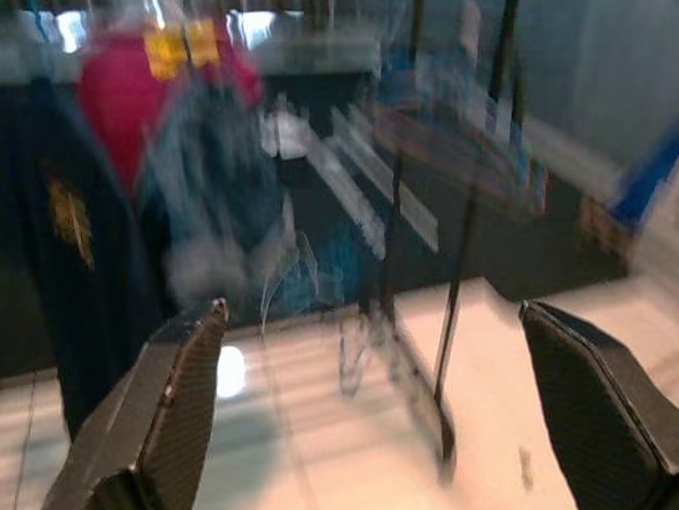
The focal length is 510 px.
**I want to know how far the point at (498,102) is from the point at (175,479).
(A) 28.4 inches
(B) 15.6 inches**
A

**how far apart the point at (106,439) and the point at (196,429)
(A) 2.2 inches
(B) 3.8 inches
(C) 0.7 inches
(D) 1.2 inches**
C

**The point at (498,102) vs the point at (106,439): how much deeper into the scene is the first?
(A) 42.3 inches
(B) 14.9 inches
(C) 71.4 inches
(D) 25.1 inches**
D

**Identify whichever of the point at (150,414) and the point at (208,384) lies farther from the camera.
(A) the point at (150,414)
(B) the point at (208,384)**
B

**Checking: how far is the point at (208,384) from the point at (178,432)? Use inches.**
0.6 inches

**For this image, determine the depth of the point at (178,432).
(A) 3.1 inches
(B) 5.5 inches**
A

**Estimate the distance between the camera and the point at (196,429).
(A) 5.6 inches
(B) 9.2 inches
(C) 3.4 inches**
C

